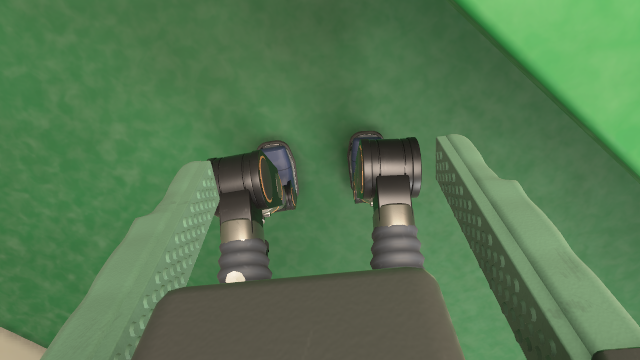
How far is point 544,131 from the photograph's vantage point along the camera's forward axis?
125.0cm

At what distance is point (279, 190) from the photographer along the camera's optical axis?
3.164 ft

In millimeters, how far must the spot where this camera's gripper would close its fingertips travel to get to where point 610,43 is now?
410

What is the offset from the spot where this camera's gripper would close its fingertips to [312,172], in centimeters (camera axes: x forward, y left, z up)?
(113.6, 2.3, 1.7)

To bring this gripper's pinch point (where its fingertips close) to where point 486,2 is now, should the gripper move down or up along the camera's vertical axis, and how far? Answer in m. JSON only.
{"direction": "up", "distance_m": 0.160}

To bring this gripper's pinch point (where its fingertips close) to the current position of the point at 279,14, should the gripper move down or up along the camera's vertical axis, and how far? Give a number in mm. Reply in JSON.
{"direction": "up", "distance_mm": 398}

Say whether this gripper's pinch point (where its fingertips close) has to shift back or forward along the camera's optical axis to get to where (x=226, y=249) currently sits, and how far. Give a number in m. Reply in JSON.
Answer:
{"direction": "forward", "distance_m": 0.604}

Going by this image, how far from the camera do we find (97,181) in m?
1.316

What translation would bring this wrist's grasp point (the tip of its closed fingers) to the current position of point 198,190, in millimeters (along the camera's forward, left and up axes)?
(-20, 41, -8)

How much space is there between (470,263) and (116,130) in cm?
112.4

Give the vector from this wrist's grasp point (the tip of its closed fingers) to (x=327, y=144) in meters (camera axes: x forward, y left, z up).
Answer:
(1.097, -0.019, 0.094)

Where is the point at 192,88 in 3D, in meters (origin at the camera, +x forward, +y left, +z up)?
(1.194, 0.332, 0.238)

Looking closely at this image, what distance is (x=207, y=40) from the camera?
1.139 meters

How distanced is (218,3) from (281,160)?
1.370 ft

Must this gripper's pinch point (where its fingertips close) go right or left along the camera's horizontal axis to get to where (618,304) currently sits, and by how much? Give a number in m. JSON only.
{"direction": "right", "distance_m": 0.053}

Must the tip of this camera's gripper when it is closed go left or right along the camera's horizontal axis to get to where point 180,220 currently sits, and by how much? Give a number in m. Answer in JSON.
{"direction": "left", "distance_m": 0.041}

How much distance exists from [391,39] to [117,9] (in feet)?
2.199

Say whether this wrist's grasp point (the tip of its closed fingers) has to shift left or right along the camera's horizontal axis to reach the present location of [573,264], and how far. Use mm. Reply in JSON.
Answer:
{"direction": "right", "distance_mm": 51}

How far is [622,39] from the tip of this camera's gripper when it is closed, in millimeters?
418

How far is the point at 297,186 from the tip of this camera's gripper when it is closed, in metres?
1.140
